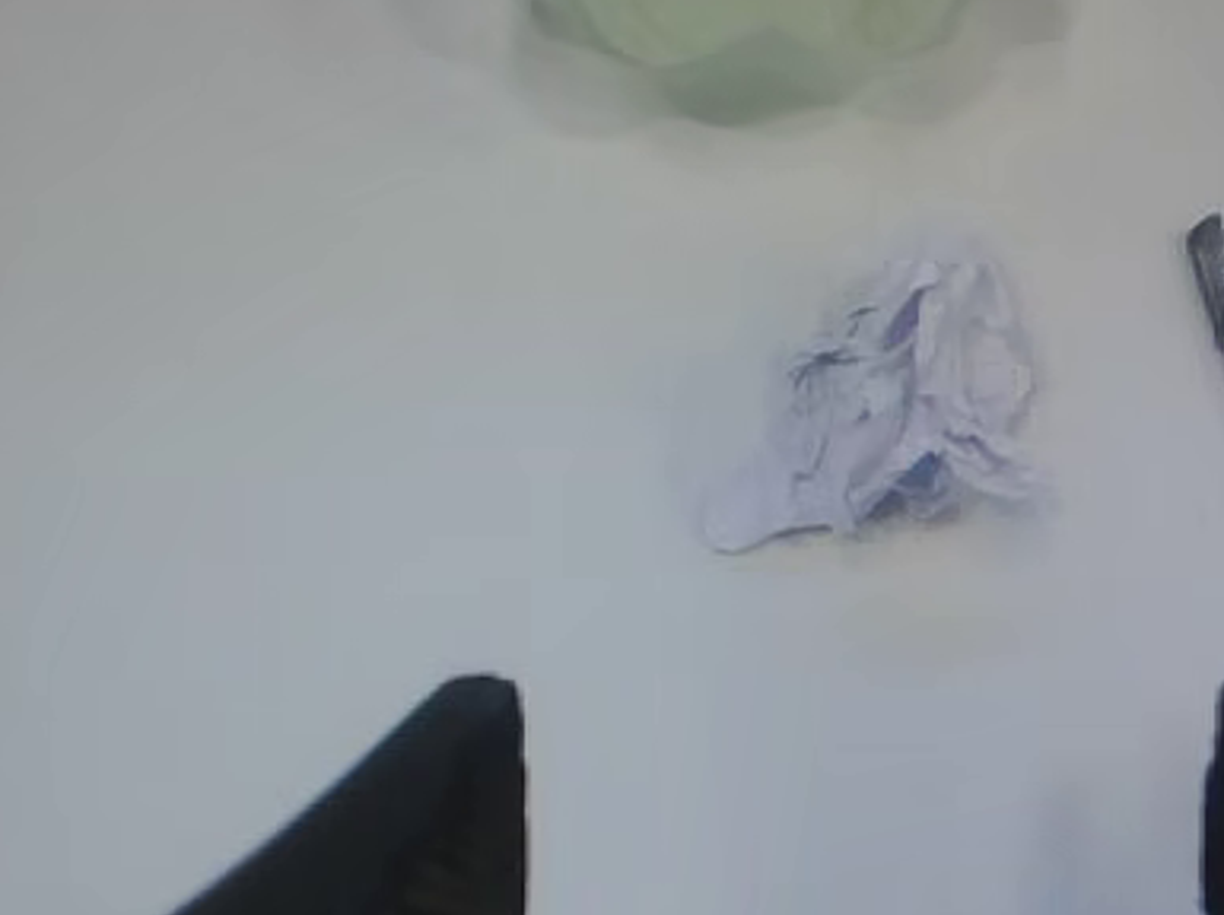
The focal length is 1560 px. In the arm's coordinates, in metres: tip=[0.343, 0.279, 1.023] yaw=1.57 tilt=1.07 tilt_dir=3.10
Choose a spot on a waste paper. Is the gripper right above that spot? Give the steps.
Waste paper: at (882, 401)
Spot straight below the gripper: below the image
Gap right in the image ≈ 0.027 m
Gap up in the image ≈ 0.219 m
Image right, in the arm's axes = (cos(yaw), sin(yaw)) = (cos(1.57), sin(1.57)) = (0.001, 1.000)
Image up, in the arm's axes = (-sin(yaw), cos(yaw)) = (-1.000, 0.001)
Move = gap right × image right + gap up × image up = 0.027 × (0.001, 1.000) + 0.219 × (-1.000, 0.001) = (-0.219, 0.027) m
Goal = tip + move = (0.343, 0.279) + (-0.219, 0.027) = (0.124, 0.306) m
Length of the move = √((-0.219)² + 0.027²) = 0.221 m
Lined up (within 0.02 m)? 0.221 ≥ 0.02, so no
